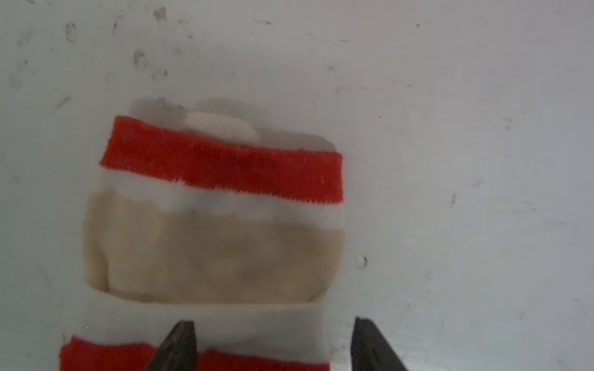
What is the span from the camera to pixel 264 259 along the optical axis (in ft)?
0.370

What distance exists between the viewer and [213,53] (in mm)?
107

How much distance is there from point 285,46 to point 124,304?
0.283 feet

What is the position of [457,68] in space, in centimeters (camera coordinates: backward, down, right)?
(-11.8, -3.7, 5.3)

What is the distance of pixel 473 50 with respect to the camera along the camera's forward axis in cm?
11.8

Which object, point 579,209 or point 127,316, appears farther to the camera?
point 579,209

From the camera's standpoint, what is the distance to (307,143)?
0.115 m

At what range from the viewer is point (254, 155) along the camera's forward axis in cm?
10.6

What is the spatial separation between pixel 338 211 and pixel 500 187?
55 mm

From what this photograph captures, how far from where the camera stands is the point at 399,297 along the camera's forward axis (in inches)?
4.90

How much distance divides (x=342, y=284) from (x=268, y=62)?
71 millimetres

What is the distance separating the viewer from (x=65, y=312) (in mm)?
111

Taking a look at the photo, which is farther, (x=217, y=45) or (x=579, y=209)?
(x=579, y=209)

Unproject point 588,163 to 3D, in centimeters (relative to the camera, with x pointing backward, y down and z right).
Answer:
(-12.7, -0.8, 9.8)

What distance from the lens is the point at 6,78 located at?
100 millimetres

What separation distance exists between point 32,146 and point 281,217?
3.07 inches

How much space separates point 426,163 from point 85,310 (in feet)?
0.367

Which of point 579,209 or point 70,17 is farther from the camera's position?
point 579,209

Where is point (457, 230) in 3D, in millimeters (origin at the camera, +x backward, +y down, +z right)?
(-124, 13, 52)

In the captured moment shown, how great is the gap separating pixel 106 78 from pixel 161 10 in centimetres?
2.6

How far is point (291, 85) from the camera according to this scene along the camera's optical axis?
0.112 meters
